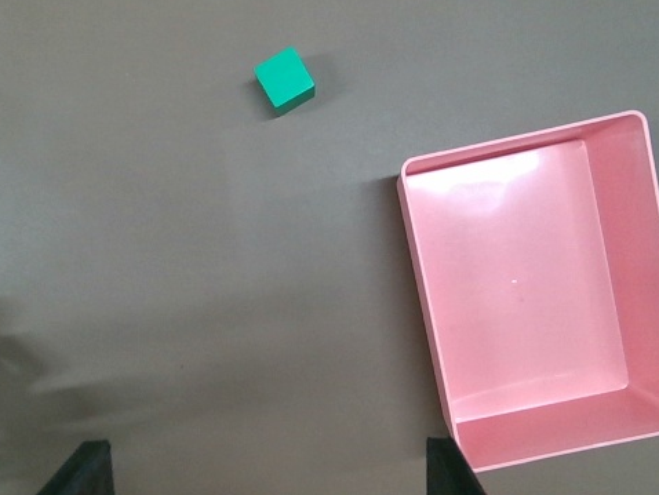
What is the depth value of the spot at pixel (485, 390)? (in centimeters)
63.6

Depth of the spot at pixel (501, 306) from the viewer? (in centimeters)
63.1

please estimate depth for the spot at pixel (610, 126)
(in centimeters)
56.1

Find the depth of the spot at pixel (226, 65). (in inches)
23.9

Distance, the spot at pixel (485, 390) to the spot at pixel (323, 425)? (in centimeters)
19.7

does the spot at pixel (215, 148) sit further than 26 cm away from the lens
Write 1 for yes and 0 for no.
1

